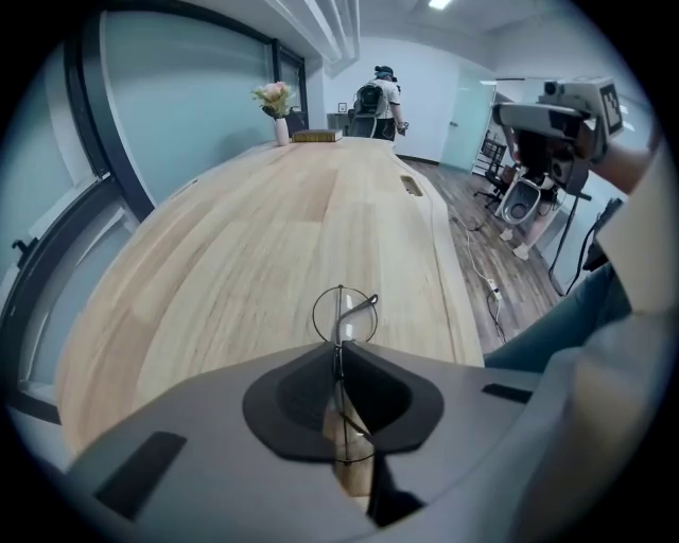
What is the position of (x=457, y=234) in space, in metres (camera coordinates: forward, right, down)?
(1.317, 1.156, -0.313)

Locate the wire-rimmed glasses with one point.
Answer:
(346, 314)

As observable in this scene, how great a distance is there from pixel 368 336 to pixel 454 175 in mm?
3882

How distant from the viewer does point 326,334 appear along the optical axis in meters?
0.122

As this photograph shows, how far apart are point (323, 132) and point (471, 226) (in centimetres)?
174.9

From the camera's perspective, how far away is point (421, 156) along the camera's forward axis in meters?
2.846

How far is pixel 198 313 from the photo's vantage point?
12.7 centimetres

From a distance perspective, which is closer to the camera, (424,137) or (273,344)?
(273,344)

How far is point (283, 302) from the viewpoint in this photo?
0.139m

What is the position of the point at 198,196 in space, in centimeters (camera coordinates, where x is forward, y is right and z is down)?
(30.5, -34.9, -17.7)

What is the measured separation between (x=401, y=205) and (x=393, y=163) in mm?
264

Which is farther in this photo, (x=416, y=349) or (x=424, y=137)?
(x=424, y=137)

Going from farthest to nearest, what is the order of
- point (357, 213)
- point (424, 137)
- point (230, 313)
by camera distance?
point (424, 137)
point (357, 213)
point (230, 313)

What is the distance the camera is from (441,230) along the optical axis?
0.685ft

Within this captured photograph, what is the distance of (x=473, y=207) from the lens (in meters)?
1.719

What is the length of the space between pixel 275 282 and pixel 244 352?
7.0 centimetres

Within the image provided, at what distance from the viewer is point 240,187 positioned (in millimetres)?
312

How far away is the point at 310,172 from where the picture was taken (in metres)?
0.348
